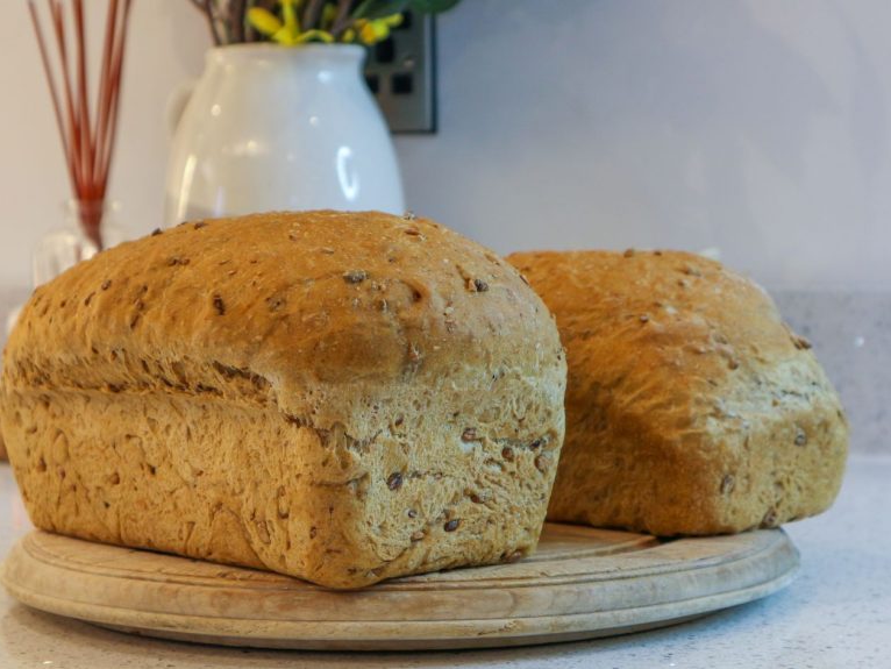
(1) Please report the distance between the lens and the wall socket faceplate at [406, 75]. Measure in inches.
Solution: 51.4
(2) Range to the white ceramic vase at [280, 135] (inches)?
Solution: 47.0
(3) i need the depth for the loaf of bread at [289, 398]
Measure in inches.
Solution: 31.5
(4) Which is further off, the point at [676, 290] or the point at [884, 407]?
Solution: point at [884, 407]
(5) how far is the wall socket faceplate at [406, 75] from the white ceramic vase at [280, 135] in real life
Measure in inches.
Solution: 5.4
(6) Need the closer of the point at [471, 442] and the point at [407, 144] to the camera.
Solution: point at [471, 442]
